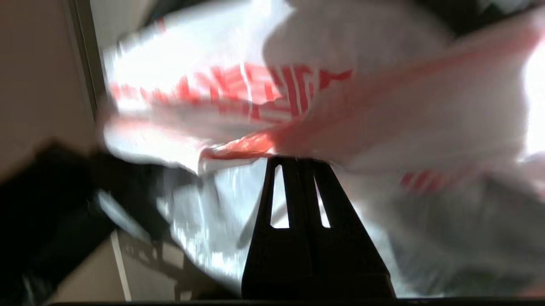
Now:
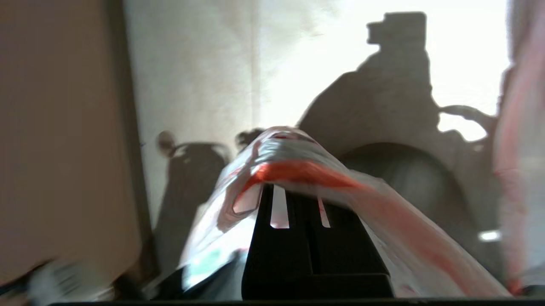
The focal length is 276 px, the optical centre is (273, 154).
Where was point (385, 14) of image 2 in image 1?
out of view
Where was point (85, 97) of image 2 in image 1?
out of view
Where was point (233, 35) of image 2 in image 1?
out of view
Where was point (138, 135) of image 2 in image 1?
[101, 42]
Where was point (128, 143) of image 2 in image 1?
[89, 51]
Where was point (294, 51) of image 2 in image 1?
out of view
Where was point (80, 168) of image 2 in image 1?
[31, 73]
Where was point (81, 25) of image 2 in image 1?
out of view
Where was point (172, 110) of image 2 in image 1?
[143, 11]
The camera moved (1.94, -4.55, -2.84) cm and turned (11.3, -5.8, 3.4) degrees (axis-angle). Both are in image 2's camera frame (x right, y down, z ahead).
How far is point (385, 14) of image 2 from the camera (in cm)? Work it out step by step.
Same point in image 1: out of view, so can't triangulate
Estimated depth ≈ 33.1 cm
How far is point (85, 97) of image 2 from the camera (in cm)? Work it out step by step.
Same point in image 1: out of view, so can't triangulate
Estimated depth ≈ 51.9 cm
